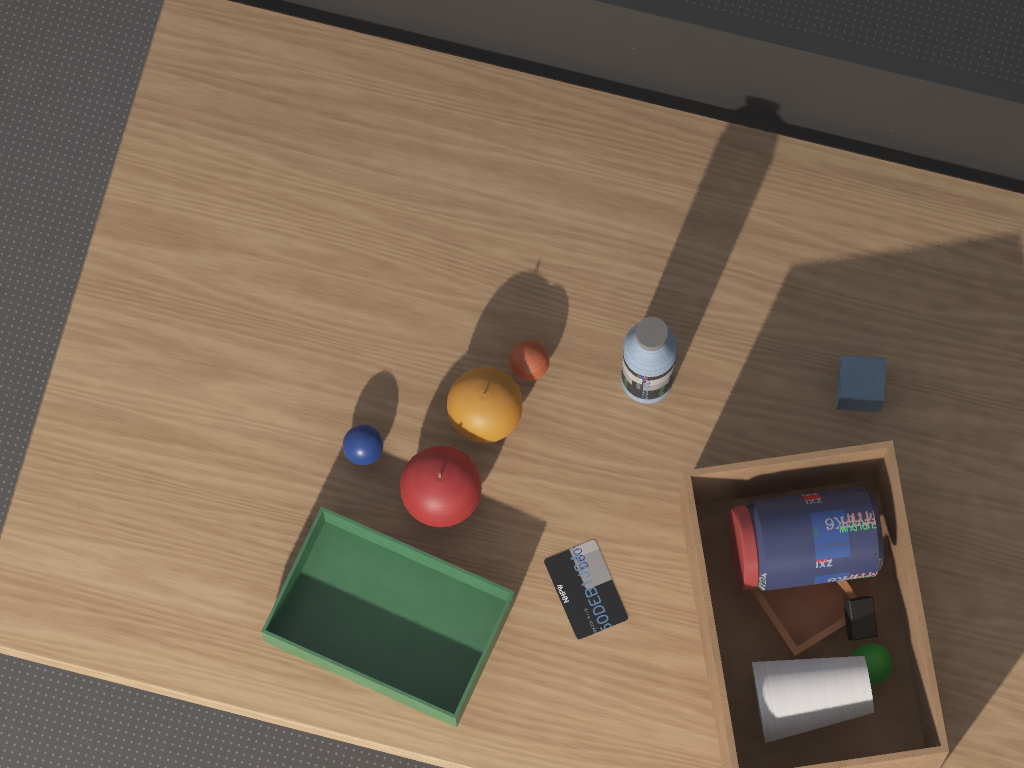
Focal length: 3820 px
- What's the distance to the ball at [529, 360] from the camera position? Tell me briefly.
- I'd estimate 3.71 m.
- Please tell me the depth of the cup at [810, 694] as seen from the camera. Tell me briefly.
- It's about 3.57 m away.
- How far is the ball at [529, 360] located from the cup at [810, 694]? Tell me briefly.
- 0.43 m or so.
